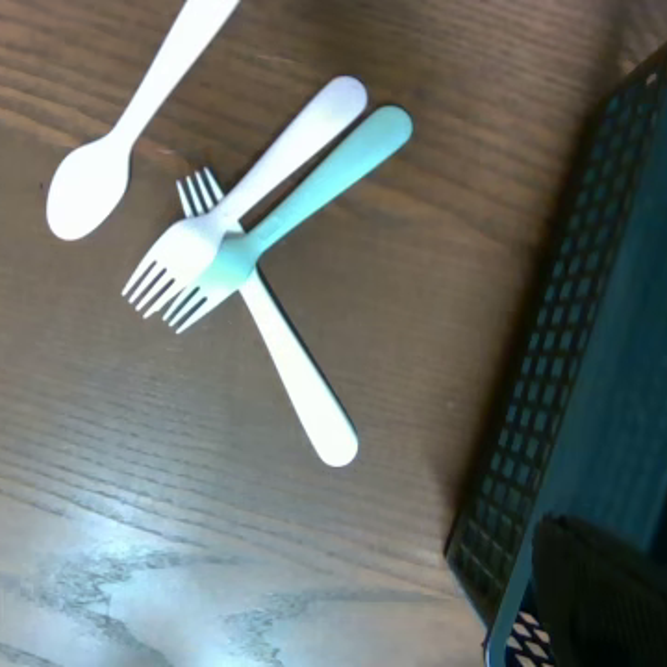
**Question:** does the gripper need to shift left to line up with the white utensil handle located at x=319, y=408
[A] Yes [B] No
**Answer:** [B]

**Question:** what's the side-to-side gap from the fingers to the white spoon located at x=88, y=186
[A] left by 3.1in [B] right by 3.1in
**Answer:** [A]

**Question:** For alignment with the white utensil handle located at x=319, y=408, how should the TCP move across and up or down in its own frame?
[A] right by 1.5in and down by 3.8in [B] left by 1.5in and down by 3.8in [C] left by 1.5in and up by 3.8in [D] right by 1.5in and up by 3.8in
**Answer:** [A]

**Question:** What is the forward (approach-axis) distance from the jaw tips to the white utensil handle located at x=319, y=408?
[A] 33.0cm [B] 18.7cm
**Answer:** [B]

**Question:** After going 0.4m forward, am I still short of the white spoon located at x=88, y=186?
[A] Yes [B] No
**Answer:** [B]

